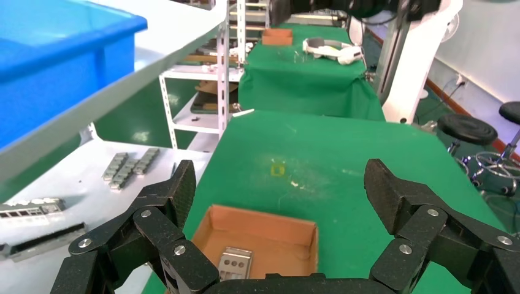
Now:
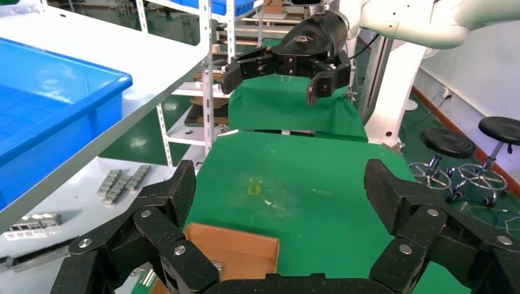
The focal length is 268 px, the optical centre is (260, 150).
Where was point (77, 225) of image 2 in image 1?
[81, 211]
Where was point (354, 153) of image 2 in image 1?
[382, 134]
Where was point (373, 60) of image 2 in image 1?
[388, 45]
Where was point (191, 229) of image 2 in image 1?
[213, 212]
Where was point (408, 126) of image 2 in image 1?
[420, 114]
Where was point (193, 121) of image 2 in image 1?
[199, 108]
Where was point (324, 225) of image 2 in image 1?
[360, 208]
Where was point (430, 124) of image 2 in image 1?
[442, 112]
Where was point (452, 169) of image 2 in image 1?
[468, 157]
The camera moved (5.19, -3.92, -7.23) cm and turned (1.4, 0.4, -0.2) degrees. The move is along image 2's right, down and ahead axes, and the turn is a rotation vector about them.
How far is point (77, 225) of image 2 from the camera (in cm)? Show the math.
In image 1: (81, 211)
Lens distortion: small
With the camera's turn undone = (81, 211) rotated by (-1.4, -0.4, 0.2) degrees = (77, 218)
Shift in y = 218 - 225 = -7 px, too small to triangulate
Depth by eye ≈ 70.7 cm
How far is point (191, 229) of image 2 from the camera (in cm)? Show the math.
In image 1: (213, 212)
Lens distortion: small
With the camera's turn undone = (213, 212) rotated by (-1.4, -0.4, 0.2) degrees = (211, 219)
Shift in x = 211 - 191 = 20 px
Pixels from centre = 211 - 260 = -49 px
Depth = (focal length · move right - pixels from centre · move ahead) / shift = (268 · 5.19 - (-49) · (-7.23)) / 20 = (1390.92 - 354.27) / 20 = 1036.65 / 20 = 51.8 cm
